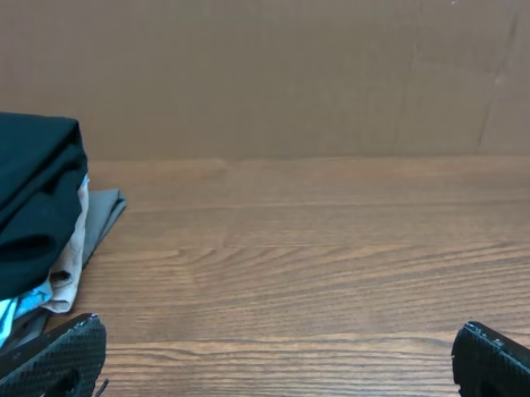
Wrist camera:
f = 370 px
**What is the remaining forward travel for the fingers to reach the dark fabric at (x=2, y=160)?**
22.6cm

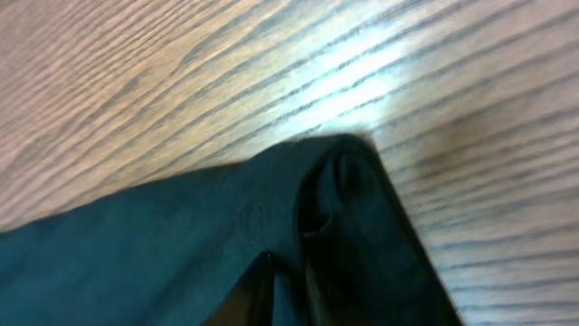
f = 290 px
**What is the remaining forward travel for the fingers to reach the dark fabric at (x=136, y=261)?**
6.6cm

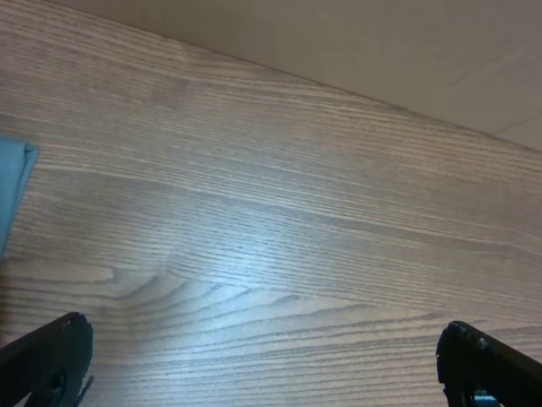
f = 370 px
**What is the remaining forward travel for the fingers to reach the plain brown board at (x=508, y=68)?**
32.7cm

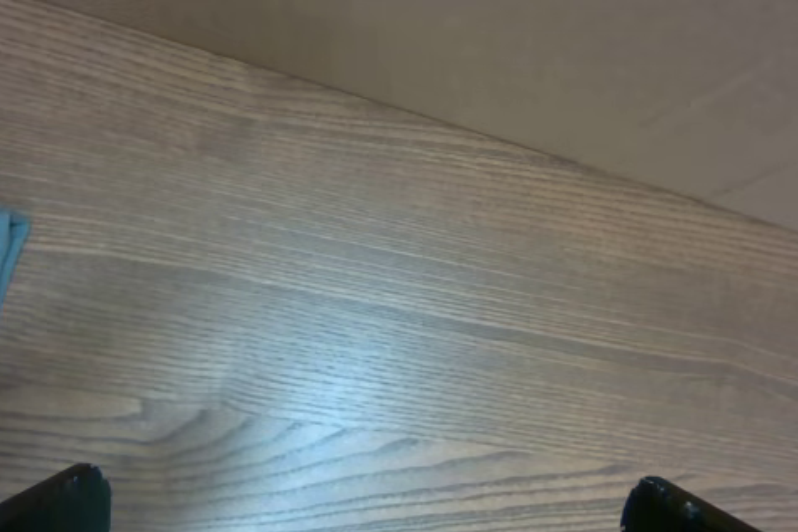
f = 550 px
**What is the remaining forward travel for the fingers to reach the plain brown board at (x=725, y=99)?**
32.8cm

